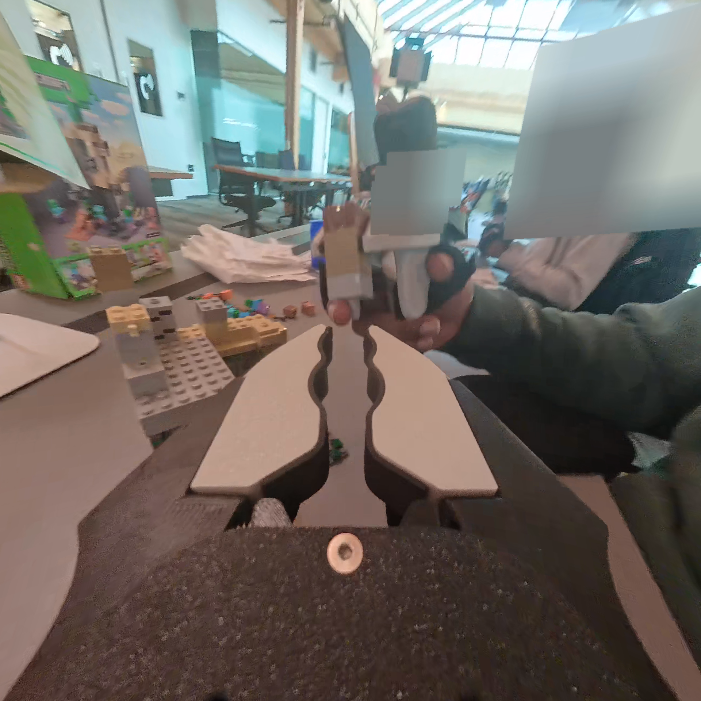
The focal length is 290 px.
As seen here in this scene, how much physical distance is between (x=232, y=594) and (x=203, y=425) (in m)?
0.042

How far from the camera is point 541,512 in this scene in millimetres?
59

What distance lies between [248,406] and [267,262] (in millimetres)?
563

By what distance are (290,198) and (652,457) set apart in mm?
4357

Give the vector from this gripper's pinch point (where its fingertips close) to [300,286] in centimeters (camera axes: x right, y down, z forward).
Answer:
(-9.7, -11.5, 43.2)

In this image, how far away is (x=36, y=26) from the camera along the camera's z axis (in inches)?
126.79

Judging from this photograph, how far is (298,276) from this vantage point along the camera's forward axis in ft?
1.958

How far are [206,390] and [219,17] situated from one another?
6.799 m

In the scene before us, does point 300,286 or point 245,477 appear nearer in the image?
point 245,477

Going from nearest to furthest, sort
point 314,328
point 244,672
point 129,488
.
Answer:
point 244,672
point 129,488
point 314,328

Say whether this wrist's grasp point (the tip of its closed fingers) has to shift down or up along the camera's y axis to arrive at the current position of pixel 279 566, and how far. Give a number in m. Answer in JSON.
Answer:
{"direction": "down", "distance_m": 0.044}

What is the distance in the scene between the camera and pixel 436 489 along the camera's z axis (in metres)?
0.063

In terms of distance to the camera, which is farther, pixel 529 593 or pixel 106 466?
pixel 106 466

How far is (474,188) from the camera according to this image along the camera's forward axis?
8.908ft

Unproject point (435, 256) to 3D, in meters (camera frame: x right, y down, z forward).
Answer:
(0.048, -0.053, 0.166)

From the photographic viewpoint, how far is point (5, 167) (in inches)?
10.37

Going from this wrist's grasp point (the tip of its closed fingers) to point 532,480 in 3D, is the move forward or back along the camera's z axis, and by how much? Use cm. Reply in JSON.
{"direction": "back", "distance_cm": 7.8}

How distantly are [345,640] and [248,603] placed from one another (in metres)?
0.015

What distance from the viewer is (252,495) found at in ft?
0.202

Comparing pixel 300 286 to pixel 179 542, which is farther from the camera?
pixel 300 286

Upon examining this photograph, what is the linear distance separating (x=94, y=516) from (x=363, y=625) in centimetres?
21.1

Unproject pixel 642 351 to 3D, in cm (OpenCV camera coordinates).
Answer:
(27.8, 0.1, 28.0)

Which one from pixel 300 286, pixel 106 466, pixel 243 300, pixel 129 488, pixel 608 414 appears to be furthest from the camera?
pixel 300 286

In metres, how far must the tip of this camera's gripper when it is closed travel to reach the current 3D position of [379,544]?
0.103

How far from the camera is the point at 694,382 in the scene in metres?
0.263

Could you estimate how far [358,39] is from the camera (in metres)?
0.910

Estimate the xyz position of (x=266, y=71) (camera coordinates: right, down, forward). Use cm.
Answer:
(-143.0, -473.6, 499.7)
